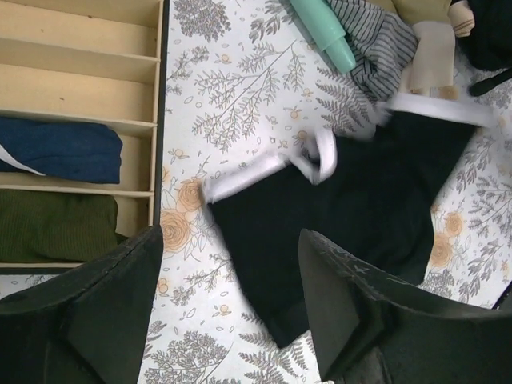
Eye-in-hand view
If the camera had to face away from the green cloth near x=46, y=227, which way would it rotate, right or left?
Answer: right
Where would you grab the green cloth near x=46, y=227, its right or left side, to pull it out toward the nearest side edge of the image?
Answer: left
